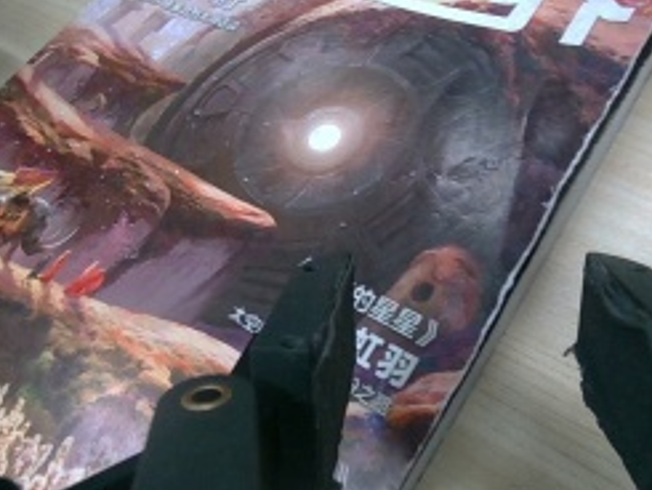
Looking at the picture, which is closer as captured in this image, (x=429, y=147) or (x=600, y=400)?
(x=600, y=400)

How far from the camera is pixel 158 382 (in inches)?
5.48

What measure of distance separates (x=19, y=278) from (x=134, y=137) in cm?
4.9

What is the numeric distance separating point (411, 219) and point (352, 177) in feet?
0.070

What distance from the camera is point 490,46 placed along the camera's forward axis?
0.151 meters

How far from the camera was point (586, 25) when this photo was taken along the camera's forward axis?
0.142 metres

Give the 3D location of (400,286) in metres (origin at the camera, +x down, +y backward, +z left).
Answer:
(0.009, -0.128, -0.017)

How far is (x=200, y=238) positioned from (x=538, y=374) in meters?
0.090

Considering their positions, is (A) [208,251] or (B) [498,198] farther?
(A) [208,251]

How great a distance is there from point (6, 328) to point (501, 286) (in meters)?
0.125

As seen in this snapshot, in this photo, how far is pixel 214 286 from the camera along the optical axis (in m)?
0.146

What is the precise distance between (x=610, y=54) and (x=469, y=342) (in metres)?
0.081

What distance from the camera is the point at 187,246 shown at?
6.10 inches

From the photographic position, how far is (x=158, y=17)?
0.208 metres

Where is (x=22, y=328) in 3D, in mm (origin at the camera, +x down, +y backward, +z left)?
(21, -159, 76)

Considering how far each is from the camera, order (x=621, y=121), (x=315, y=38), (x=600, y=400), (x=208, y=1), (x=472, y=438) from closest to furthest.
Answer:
(x=600, y=400) < (x=472, y=438) < (x=621, y=121) < (x=315, y=38) < (x=208, y=1)

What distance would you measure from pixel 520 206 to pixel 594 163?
26mm

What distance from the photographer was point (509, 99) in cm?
14.0

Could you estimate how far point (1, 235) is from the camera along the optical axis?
0.178 meters

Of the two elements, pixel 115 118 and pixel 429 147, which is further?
pixel 115 118

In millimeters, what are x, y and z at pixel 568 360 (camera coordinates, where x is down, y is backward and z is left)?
(25, -119, -53)

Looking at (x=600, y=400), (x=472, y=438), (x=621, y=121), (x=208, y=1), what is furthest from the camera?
(x=208, y=1)

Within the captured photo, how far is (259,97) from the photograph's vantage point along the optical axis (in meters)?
0.172
